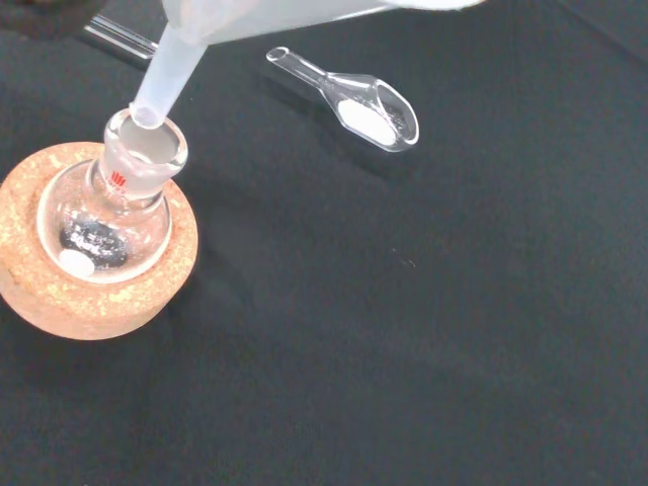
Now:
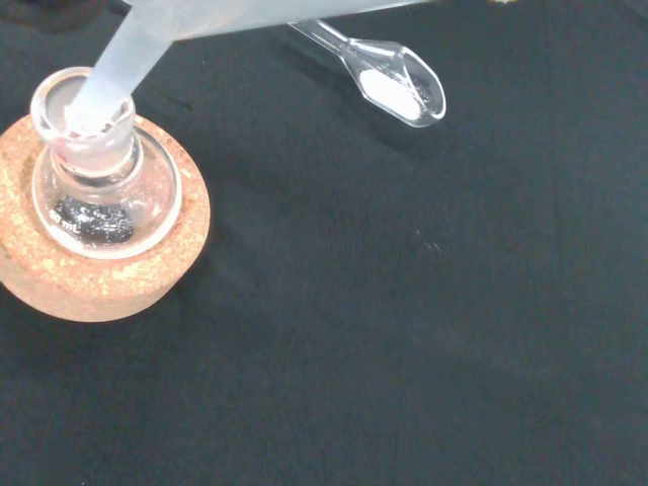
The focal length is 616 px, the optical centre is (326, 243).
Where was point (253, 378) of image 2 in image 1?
[240, 388]
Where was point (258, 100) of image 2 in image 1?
[243, 132]
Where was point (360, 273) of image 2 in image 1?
[340, 290]
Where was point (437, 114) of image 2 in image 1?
[411, 140]
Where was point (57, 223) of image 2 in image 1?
[59, 251]
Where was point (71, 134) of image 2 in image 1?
moved
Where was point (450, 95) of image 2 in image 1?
[424, 121]
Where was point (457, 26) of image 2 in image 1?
[430, 55]
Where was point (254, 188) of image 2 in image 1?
[240, 213]
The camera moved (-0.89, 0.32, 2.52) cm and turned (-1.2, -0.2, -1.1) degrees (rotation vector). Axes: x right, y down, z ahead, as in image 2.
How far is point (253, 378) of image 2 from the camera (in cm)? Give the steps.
Match in image 1: (240, 388)
Lens distortion: small
Corrected for the turn = (240, 388) rotated by (1.2, 0.2, 1.1) degrees = (240, 373)
Parallax in x = 240 - 253 = -13 px
Pixels from centre = 240 - 326 = -86 px
Depth = (focal length · move right - pixels from centre · move ahead) / parallax = (616 · (-0.89) - (-86) · 2.52) / (-13) = (-548.24 - (-216.72)) / (-13) = -331.52 / (-13) = 25.5 cm
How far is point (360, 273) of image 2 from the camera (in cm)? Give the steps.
Match in image 1: (340, 290)
Lens distortion: small
Corrected for the turn = (340, 290) rotated by (1.2, 0.2, 1.1) degrees = (341, 277)
Parallax in x = 341 - 360 = -19 px
Pixels from centre = 341 - 326 = 15 px
Depth = (focal length · move right - pixels from centre · move ahead) / parallax = (616 · (-0.89) - 15 · 2.52) / (-19) = (-548.24 - 37.8) / (-19) = -586.04 / (-19) = 30.8 cm
